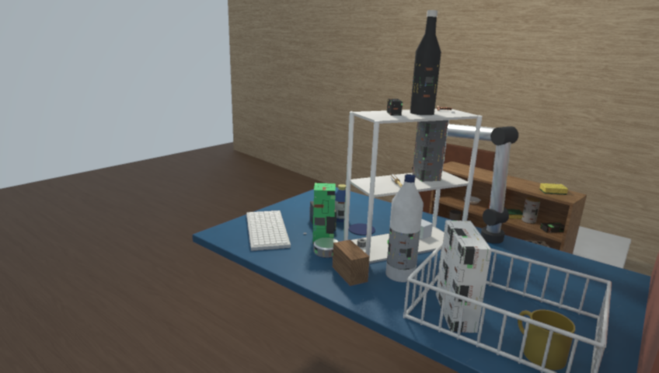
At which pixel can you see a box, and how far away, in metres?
(462,273), 0.998 metres

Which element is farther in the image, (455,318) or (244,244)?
(244,244)

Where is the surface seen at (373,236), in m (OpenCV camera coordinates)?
(0.155, 0.177, 1.528)

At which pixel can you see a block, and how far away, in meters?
(350,262), 1.209 meters

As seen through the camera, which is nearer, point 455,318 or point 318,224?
point 455,318

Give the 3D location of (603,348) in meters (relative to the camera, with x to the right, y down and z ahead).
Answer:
(0.537, 0.318, 0.848)

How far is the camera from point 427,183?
1403 mm

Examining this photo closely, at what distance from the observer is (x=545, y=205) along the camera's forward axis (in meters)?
2.178

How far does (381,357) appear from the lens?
228.0 cm

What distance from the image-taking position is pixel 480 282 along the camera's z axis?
1005 mm

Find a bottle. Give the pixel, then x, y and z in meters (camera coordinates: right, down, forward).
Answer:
[426, 70], at (0.287, -0.345, 1.284)

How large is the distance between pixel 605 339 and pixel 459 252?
32.3 centimetres

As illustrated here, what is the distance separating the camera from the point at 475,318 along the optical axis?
103.7cm

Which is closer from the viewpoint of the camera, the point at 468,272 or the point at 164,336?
the point at 468,272

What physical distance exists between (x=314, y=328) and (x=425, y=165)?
57.20 inches

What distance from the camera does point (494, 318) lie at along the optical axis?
110.9 centimetres

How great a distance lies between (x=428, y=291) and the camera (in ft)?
4.003

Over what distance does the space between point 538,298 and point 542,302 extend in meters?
0.014

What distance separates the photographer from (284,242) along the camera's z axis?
1.439 meters

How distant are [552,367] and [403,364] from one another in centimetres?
140.1
